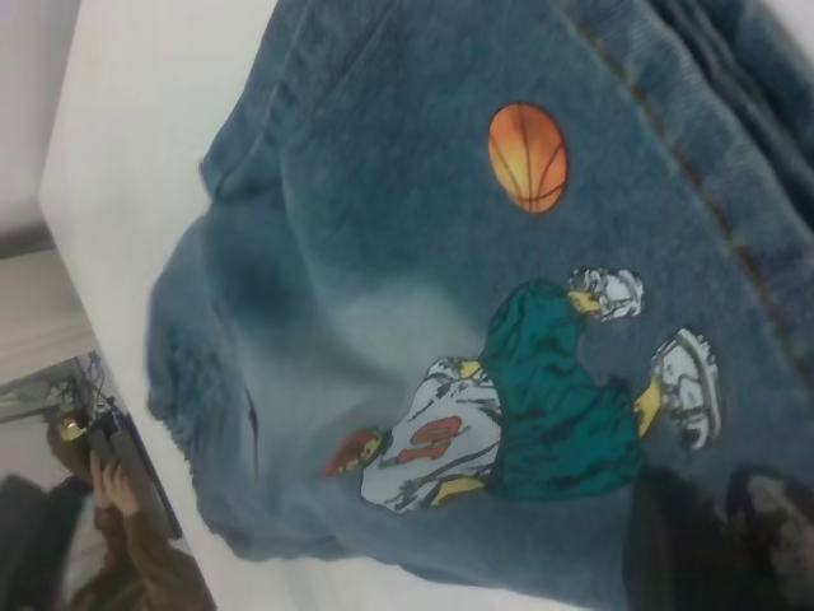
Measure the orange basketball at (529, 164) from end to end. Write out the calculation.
Real size ~ 2.6 cm
Endpoints: (519, 103), (537, 213)
Apparent size = sqrt((537 - 519)**2 + (213 - 103)**2) = 111 px
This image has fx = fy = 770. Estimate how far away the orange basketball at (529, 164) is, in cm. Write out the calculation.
Depth = focal length * real size / apparent size = 770 * 2.6 / 111 = 18.0 cm
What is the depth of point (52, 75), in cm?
58.2
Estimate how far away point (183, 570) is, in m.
1.69
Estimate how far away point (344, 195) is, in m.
0.24
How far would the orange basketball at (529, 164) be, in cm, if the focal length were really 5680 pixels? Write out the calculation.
Depth = focal length * real size / apparent size = 5680 * 2.6 / 111 = 133.0 cm
